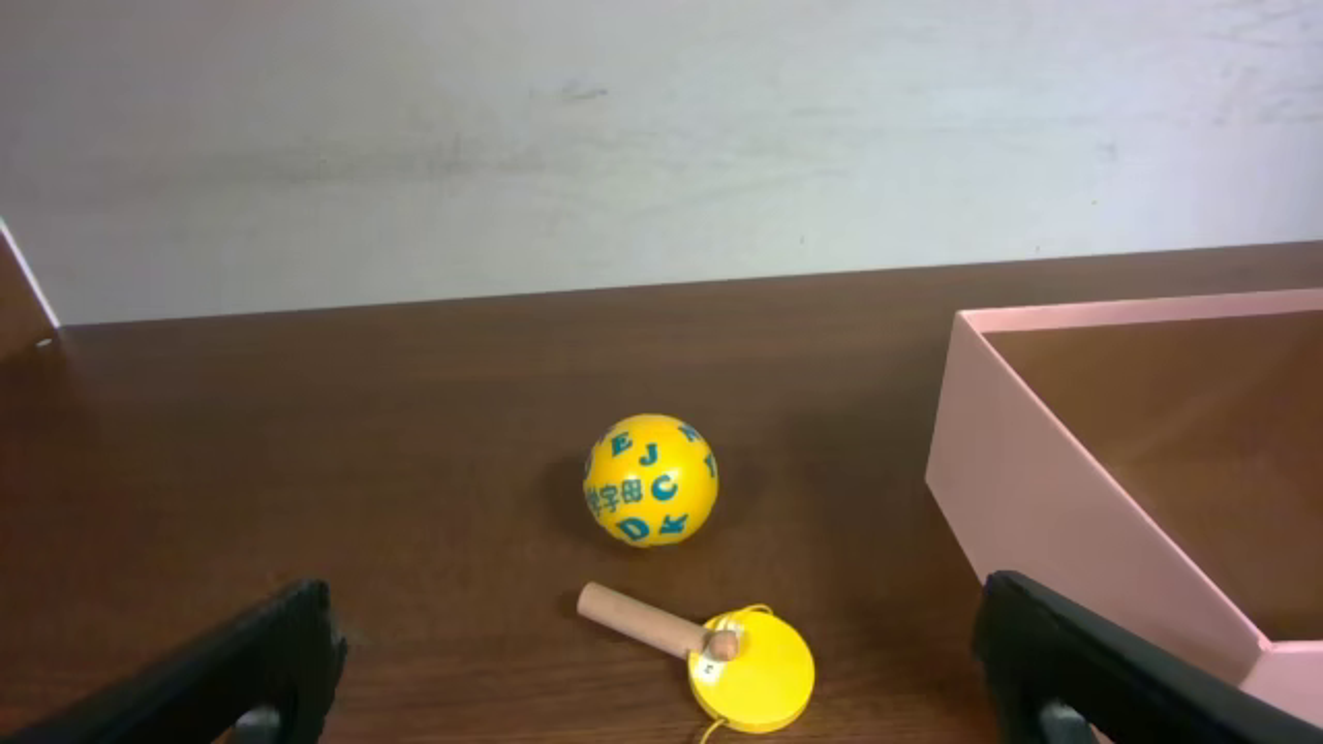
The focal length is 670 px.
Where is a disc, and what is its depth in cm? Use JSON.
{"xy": [755, 689], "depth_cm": 25.6}
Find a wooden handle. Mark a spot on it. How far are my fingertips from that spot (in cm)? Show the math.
Where the fingertips would meet: pixel (657, 611), depth ≈ 9.5 cm
Wooden handle: pixel (623, 612), depth ≈ 28.5 cm
Ahead = object depth − fingertip depth = 28.5 − 9.5 = 19.0 cm
Right of the fingertips ≈ -1.7 cm
Down from the fingertips ≈ 6.8 cm
Total distance = √(ahead² + right² + down²) = √(19.0² + (-1.7)² + 6.8²) = 20.3 cm
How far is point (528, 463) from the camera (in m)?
0.401
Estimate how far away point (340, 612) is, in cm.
31.1
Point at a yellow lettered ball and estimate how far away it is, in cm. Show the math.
Location: (650, 468)
Opposite edges: (650, 414), (650, 546)
Span in the image = 546 − 414 = 132 px
Actual span ≈ 6.4 cm
Depth = focal length × actual span ÷ span in the image = 670 × 6.4 ÷ 132 = 32.5 cm
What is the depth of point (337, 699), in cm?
27.1
